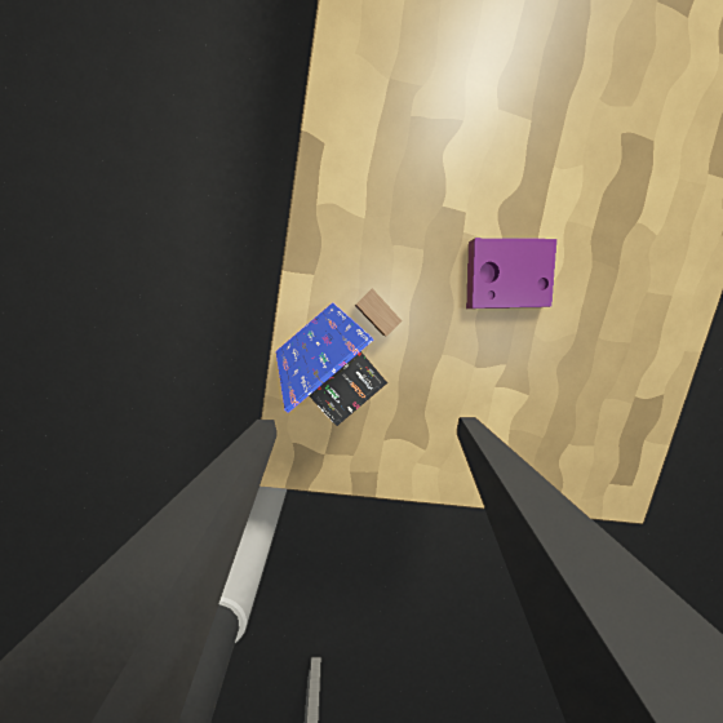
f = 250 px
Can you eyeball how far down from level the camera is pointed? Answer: 80 deg
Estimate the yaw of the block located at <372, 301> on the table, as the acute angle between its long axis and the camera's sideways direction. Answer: 46 deg
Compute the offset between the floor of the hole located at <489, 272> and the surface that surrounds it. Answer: 10 mm
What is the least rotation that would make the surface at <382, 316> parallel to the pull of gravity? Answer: 89 deg
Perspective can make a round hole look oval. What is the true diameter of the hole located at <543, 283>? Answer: 16 mm
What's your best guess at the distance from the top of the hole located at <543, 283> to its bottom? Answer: 6 mm
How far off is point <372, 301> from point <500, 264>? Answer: 175 mm
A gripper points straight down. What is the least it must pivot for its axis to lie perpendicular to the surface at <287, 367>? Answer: 67 deg
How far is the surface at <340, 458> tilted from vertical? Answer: 90 deg
